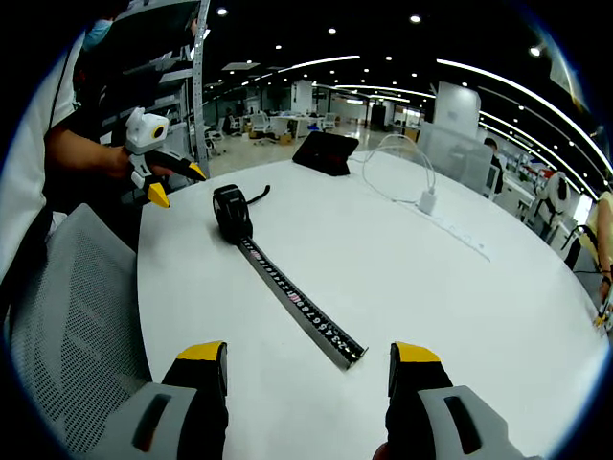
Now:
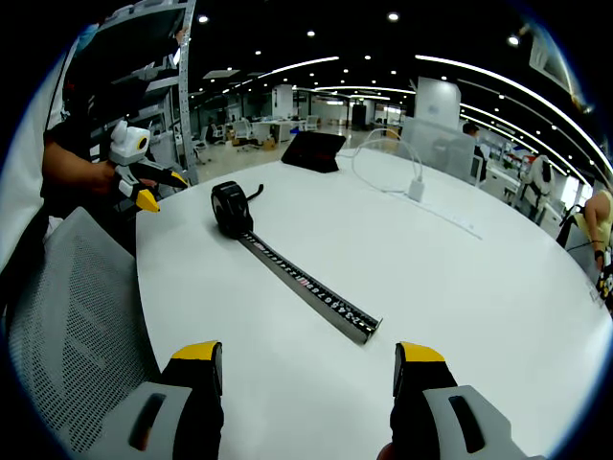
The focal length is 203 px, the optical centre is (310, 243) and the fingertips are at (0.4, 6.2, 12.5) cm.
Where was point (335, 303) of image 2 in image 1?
[323, 324]
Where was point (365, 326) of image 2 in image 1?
[350, 352]
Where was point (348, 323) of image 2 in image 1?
[333, 348]
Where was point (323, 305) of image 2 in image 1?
[310, 325]
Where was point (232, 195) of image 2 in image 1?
[231, 201]
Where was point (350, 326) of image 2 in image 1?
[334, 351]
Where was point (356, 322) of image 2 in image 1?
[342, 347]
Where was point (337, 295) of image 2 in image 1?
[326, 316]
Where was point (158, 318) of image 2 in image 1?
[153, 320]
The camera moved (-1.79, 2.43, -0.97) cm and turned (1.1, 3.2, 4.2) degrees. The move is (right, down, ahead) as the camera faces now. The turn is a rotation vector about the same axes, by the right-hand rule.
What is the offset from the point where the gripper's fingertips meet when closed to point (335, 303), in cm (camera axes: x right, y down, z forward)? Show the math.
Match in image 1: (323, 324)
Lens distortion: too large to triangulate
Estimated depth ≈ 21.2 cm
Right of the camera ≈ 2.8 cm
Down from the camera ≈ 6.4 cm
From the fingertips = (right, down, depth) - fingertips = (2.8, 6.4, 21.2) - (0.4, 6.2, 12.5) = (2.4, 0.2, 8.7) cm
If I closed now, would that point be between the fingertips? no
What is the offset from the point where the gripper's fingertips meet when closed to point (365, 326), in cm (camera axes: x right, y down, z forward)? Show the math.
Match in image 1: (350, 352)
Lens distortion: too large to triangulate
Estimated depth ≈ 18.5 cm
Right of the camera ≈ 5.5 cm
Down from the camera ≈ 8.2 cm
From the fingertips = (right, down, depth) - fingertips = (5.5, 8.2, 18.5) - (0.4, 6.2, 12.5) = (5.1, 2.0, 6.0) cm
If I closed now, would that point be between the fingertips? no
